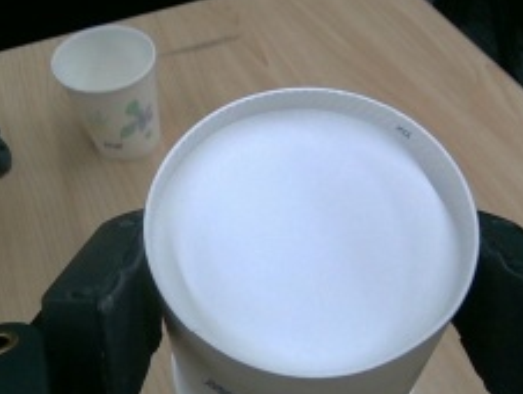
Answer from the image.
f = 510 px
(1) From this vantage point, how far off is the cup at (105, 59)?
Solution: 37.9 cm
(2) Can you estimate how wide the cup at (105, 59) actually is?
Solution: 6.0 cm
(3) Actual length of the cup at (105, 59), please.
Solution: 9.5 cm
